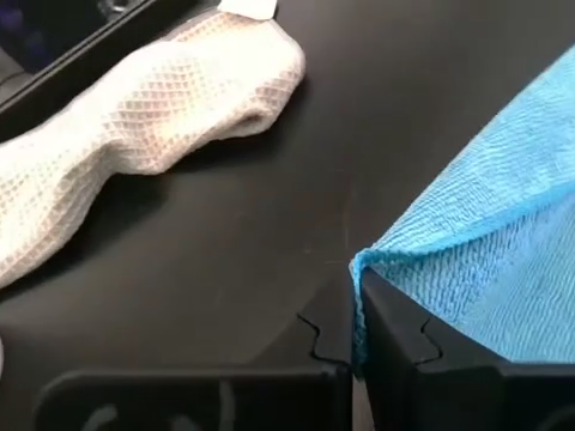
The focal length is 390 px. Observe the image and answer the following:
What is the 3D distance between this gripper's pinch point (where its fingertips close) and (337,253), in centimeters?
10.9

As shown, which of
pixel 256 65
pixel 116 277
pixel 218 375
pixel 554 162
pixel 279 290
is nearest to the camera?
pixel 218 375

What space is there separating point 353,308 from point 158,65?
0.299 m

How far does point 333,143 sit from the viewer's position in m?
0.260

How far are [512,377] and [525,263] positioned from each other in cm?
16.6

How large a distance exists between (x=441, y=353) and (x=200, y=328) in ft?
0.595

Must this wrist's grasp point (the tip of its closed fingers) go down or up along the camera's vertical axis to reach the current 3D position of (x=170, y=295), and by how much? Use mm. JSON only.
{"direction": "down", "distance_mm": 28}

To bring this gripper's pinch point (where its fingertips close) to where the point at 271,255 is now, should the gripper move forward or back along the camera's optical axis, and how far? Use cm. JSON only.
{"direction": "forward", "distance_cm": 12.1}

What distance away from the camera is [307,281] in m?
0.214

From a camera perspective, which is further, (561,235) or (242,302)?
(242,302)

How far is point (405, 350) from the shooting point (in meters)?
0.061

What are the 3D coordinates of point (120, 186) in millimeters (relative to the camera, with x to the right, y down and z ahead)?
(-125, -22, 302)

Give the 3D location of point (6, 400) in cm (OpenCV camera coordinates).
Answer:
(-16.2, 10.7, 23.5)

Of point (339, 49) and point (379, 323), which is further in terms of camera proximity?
point (339, 49)

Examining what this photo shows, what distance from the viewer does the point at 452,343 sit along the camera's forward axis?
6.2cm

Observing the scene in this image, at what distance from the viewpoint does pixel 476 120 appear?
0.234 m

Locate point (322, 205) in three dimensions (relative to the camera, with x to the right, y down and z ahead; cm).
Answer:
(2.2, -0.6, 23.7)

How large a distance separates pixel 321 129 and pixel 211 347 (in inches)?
6.17

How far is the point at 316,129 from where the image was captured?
10.64 inches

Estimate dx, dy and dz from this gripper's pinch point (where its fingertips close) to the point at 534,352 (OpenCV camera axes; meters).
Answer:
(0.089, 0.040, 0.051)

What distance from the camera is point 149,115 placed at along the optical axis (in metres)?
0.297

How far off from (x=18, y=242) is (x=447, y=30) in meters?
0.344

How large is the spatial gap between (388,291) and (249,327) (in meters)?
0.139

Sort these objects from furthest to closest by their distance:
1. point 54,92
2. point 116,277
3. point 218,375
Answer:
point 54,92 > point 116,277 > point 218,375

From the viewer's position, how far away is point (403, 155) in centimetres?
23.7

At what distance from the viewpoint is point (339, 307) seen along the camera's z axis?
0.254 ft

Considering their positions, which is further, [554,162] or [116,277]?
[116,277]
